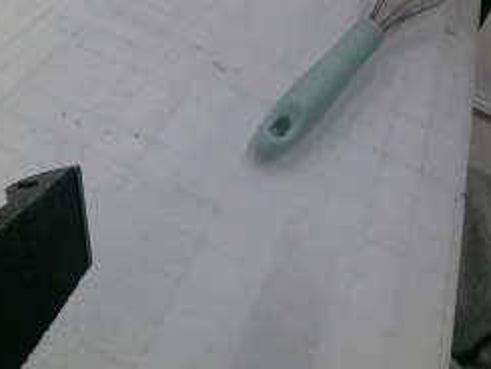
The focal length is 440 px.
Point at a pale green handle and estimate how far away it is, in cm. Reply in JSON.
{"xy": [301, 107], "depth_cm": 23.5}
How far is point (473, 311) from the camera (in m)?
0.335
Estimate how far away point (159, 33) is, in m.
0.279
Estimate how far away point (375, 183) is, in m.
0.244
